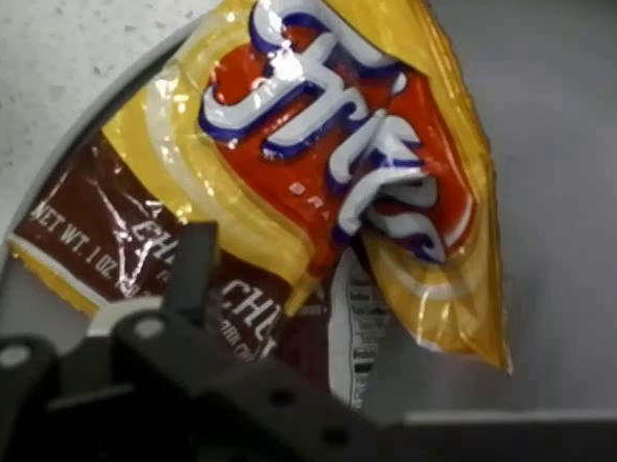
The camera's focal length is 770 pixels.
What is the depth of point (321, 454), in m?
0.078
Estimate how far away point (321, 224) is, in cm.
18.6
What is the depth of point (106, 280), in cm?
20.7
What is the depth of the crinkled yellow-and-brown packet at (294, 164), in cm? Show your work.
Real span ≈ 10.9 cm
Endpoints: (177, 52), (505, 366)
Span in pixels = √((505 - 177)² + (366 - 52)²) = 454 px
Depth = focal length × real span / span in pixels = 770 × 10.9 / 454 = 18.5 cm
